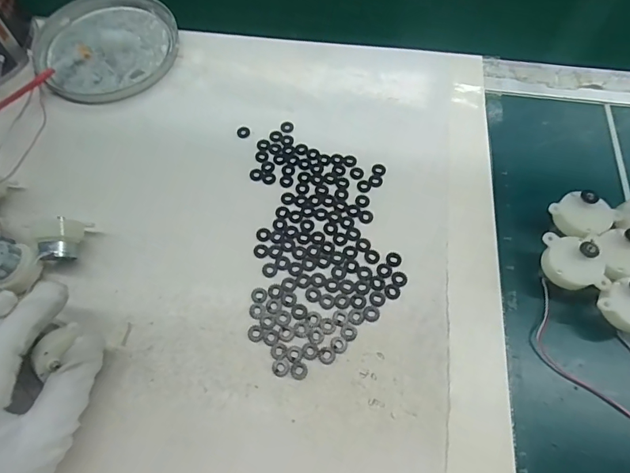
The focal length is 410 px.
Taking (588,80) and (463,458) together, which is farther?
(588,80)

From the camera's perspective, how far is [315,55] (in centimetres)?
36.9

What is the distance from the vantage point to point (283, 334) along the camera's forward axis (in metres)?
0.27

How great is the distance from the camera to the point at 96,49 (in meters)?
0.37

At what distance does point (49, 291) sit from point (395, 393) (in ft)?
0.70

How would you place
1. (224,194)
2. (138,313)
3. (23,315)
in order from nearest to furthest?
(23,315) → (138,313) → (224,194)

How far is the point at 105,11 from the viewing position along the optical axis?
398mm

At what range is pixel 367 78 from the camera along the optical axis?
1.184 feet

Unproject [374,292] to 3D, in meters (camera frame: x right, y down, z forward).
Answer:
(0.040, 0.037, 0.280)

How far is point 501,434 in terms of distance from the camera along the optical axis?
24.8 cm

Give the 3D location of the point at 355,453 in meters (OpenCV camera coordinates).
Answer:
(0.023, 0.124, 0.239)

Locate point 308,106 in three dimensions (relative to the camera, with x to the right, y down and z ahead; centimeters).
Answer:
(-0.6, -11.1, 34.7)

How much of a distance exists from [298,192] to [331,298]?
86 mm

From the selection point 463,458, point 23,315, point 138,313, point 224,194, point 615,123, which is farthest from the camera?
point 615,123

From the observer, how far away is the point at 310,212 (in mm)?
305

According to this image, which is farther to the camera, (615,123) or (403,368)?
(615,123)

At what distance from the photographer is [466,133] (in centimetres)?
33.6

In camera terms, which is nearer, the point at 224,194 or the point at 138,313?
the point at 138,313

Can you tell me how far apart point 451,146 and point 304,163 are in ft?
0.39

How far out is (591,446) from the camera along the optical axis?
0.25 m

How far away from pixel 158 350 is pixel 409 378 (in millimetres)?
159

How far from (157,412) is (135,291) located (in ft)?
0.26

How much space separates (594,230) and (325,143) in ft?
0.64
